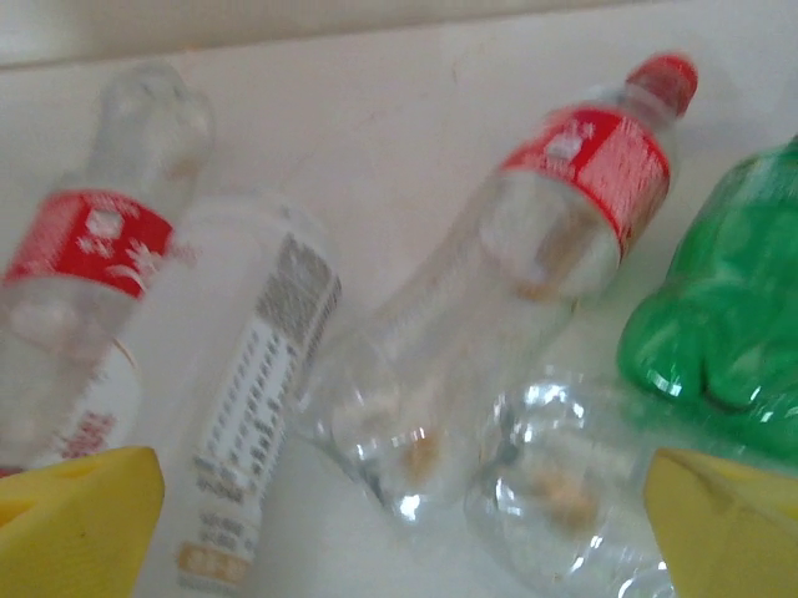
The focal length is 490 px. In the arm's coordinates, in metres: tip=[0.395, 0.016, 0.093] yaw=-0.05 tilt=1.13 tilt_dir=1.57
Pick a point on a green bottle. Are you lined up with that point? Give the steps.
Green bottle: at (723, 312)
Going straight down, the gripper lands at: (431, 556)
Gap right in the image ~ 0.088 m
Gap up in the image ~ 0.050 m
Image right, in the arm's axes = (cos(yaw), sin(yaw)) = (cos(-0.05), sin(-0.05)) = (0.999, -0.050)
Image up, in the arm's axes = (-sin(yaw), cos(yaw)) = (0.050, 0.999)
Move = gap right * image right + gap up * image up = 0.088 * (0.999, -0.050) + 0.050 * (0.050, 0.999) = (0.090, 0.046) m
New position = tip + move = (0.395, 0.016) + (0.090, 0.046) = (0.485, 0.062) m
Distance to move = sqrt(0.090**2 + 0.046**2) = 0.101 m
Lined up (within 0.02 m)? 0.101 >= 0.02, so no
